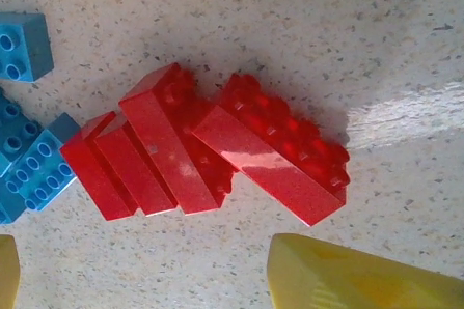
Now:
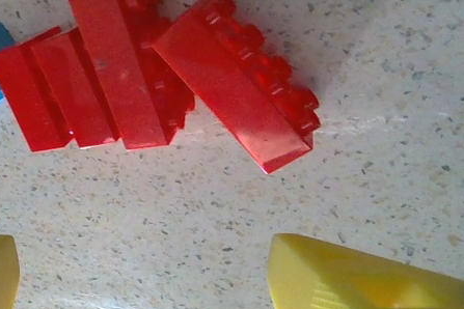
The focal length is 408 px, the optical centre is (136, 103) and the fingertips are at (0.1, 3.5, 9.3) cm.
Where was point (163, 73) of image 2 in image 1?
[205, 150]
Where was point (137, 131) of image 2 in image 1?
[191, 198]
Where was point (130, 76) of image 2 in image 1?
[178, 156]
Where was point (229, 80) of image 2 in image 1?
[261, 155]
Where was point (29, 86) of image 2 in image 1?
[96, 169]
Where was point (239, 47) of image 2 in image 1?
[265, 125]
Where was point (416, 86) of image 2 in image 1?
[438, 132]
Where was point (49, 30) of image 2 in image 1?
[105, 116]
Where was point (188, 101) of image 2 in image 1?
[232, 166]
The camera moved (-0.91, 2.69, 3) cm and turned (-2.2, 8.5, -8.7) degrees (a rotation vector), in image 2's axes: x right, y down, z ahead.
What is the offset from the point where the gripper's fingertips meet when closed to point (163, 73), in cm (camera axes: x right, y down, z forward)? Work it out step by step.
Match in image 1: (205, 150)
Lens distortion: small
With the camera's turn undone = (205, 150) rotated by (2.2, -8.5, 8.7) degrees = (137, 139)
Disparity in y = 139 − 73 = 66 px
Pixels from centre = 139 − 103 = 36 px
Depth = (focal length × move down − pixels from centre × move ahead) ÷ disparity = (408 × 2.69 − 36 × 3) ÷ 66 = (1097.52 − 108) ÷ 66 = 989.52 ÷ 66 = 15.0 cm
Right of the camera = (x − centre x) × depth ÷ focal length = (163 − 136) × 15.0 ÷ 408 = 1.0 cm
Down from the camera = (y − centre y) × depth ÷ focal length = (73 − 103) × 15.0 ÷ 408 = -1.1 cm
From the fingertips = (right, down, depth) − fingertips = (1.0, -1.1, 15.0) − (0.1, 3.5, 9.3) = (0.9, -4.6, 5.7) cm
Would closing now pinch that exact spot? no
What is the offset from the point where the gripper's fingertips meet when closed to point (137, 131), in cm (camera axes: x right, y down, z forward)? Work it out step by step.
Match in image 1: (191, 198)
Lens distortion: small
With the camera's turn undone = (191, 198) rotated by (2.2, -8.5, 8.7) degrees = (117, 184)
Disparity in y = 184 − 131 = 53 px
Pixels from centre = 184 − 103 = 81 px
Depth = (focal length × move down − pixels from centre × move ahead) ÷ disparity = (408 × 2.69 − 81 × 3) ÷ 53 = (1097.52 − 243) ÷ 53 = 854.52 ÷ 53 = 16.1 cm
Right of the camera = (x − centre x) × depth ÷ focal length = (137 − 136) × 16.1 ÷ 408 = 0.0 cm
Down from the camera = (y − centre y) × depth ÷ focal length = (131 − 103) × 16.1 ÷ 408 = 1.1 cm
From the fingertips = (right, down, depth) − fingertips = (0.0, 1.1, 16.1) − (0.1, 3.5, 9.3) = (-0.1, -2.4, 6.8) cm
Would closing now pinch that exact spot? no
